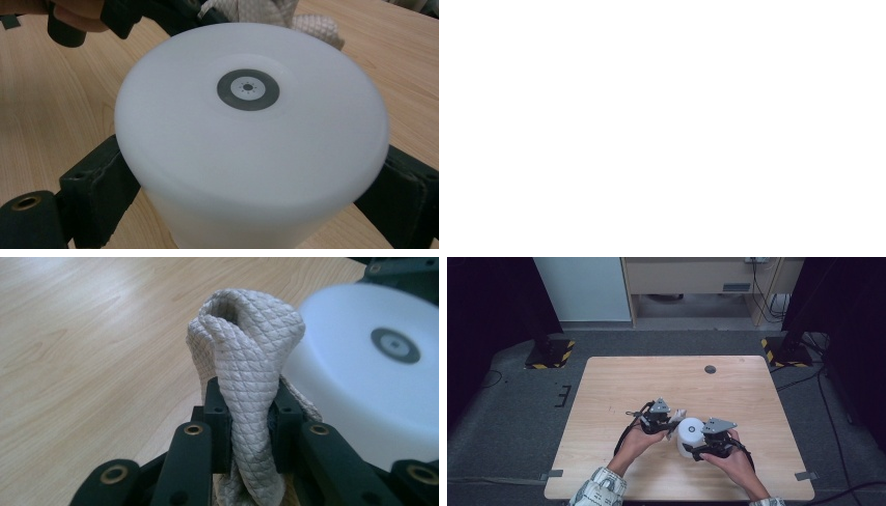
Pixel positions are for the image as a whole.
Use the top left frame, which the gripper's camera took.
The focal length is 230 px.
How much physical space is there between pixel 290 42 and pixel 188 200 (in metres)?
0.061

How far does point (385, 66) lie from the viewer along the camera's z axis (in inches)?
10.61

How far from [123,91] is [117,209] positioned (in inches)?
1.42

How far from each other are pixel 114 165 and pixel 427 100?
30.1 centimetres

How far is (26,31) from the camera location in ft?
1.084

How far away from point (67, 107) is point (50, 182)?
0.279 feet

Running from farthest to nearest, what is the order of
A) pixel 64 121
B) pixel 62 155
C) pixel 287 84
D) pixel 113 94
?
1. pixel 113 94
2. pixel 64 121
3. pixel 62 155
4. pixel 287 84

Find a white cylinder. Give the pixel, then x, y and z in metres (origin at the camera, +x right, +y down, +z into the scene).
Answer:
(248, 155), at (0.007, 0.007, 0.051)

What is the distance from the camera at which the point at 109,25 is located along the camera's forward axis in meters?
0.120

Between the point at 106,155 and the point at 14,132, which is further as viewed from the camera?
the point at 14,132

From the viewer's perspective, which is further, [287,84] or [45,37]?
[45,37]

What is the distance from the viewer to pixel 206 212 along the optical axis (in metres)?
0.047

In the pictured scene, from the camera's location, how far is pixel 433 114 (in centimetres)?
22.0

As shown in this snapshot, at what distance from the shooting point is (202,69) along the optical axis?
0.069 m

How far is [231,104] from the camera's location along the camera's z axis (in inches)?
2.39

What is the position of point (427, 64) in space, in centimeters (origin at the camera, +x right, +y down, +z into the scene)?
(25.2, -7.2, 27.1)

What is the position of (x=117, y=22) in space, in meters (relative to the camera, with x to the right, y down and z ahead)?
(-0.052, -0.052, 0.115)

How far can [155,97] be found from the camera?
0.062 meters
